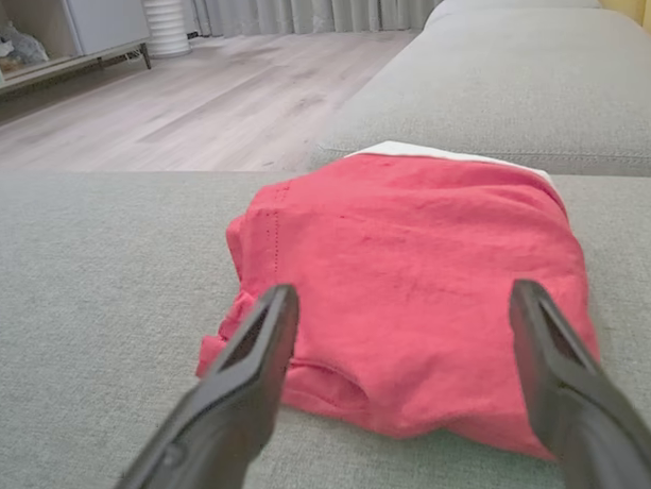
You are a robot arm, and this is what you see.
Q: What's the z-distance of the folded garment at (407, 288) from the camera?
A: approximately 8.5 inches
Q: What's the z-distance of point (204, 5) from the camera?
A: approximately 155.1 inches
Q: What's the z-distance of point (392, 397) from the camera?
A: approximately 7.1 inches
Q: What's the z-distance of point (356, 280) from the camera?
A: approximately 8.8 inches
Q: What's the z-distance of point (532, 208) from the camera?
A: approximately 9.3 inches
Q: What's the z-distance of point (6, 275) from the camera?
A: approximately 13.9 inches
